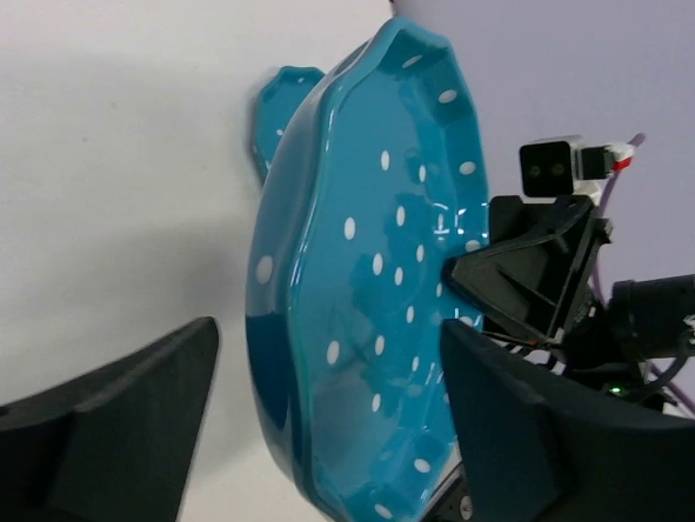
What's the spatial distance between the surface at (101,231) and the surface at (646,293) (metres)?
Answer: It comes to 0.386 metres.
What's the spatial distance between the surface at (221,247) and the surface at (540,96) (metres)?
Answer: It comes to 0.517 metres.
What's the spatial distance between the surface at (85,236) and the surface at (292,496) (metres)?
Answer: It comes to 0.281 metres.
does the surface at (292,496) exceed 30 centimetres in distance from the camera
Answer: yes
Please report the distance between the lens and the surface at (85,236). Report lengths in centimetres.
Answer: 32.0 centimetres, roughly.
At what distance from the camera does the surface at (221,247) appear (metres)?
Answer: 0.403 metres from the camera.
